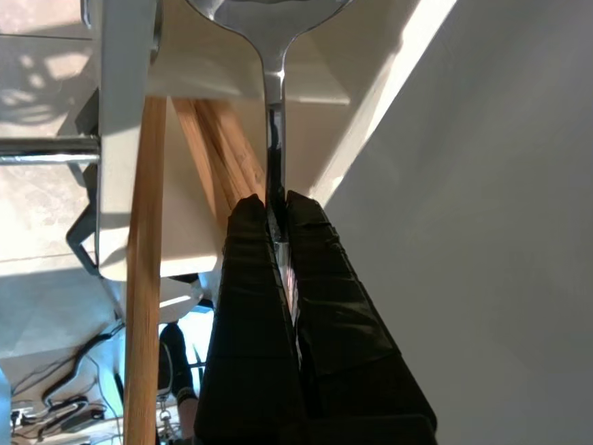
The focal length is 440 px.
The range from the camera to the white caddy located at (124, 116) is 10 centimetres.
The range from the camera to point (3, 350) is 124 centimetres.
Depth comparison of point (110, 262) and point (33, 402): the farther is point (33, 402).
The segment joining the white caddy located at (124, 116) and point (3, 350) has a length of 148 centimetres.
